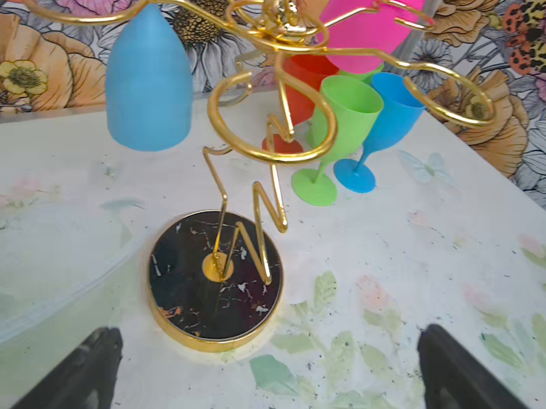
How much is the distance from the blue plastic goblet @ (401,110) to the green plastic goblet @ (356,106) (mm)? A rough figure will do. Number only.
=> 61
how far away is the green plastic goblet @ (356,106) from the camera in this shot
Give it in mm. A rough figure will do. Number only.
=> 487
